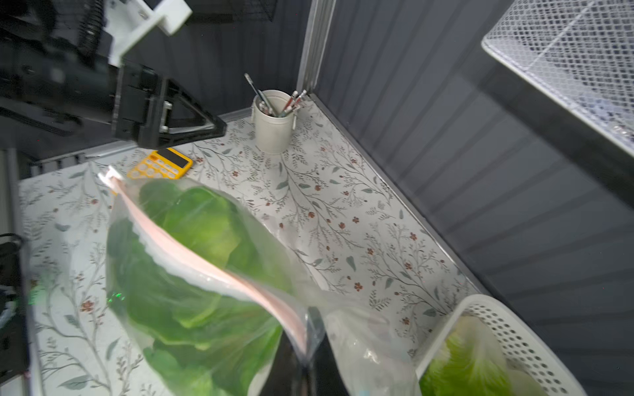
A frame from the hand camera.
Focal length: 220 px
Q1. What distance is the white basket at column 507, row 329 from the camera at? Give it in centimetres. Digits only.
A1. 38.9

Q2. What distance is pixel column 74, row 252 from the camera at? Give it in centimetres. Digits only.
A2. 37.7

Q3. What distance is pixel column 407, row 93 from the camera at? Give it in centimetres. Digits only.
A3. 50.3

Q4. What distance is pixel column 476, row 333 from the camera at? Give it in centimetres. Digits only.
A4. 37.0

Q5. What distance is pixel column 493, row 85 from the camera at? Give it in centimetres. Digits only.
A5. 37.9

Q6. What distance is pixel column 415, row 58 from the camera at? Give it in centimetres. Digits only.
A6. 46.3

